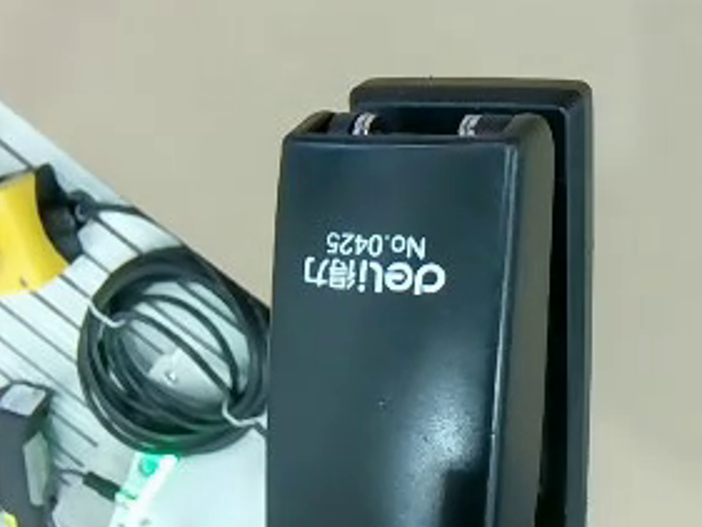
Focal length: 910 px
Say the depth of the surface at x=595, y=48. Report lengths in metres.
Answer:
0.367
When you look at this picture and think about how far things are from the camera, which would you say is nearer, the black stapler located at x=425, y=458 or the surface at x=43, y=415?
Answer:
black stapler located at x=425, y=458
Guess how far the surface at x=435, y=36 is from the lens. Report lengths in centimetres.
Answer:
38.2
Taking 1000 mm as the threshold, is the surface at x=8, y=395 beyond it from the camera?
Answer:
no
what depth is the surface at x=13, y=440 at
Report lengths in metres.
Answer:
0.681
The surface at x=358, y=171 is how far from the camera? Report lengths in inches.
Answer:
3.5
